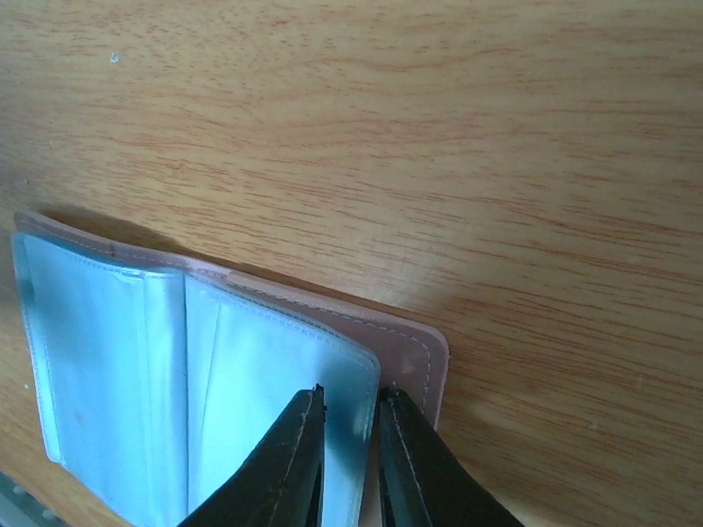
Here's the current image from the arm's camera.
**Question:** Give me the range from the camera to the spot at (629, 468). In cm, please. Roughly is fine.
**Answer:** roughly 8 centimetres

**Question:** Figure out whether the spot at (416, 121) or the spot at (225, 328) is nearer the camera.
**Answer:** the spot at (416, 121)

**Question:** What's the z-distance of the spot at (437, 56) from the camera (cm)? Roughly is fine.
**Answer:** roughly 8 centimetres

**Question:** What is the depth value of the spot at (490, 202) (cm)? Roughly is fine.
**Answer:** roughly 8 centimetres

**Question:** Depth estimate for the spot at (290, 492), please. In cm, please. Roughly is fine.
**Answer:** roughly 6 centimetres

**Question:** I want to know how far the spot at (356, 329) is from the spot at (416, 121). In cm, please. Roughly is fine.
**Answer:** roughly 5 centimetres

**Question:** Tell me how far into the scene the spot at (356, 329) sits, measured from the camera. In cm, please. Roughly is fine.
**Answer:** roughly 10 centimetres

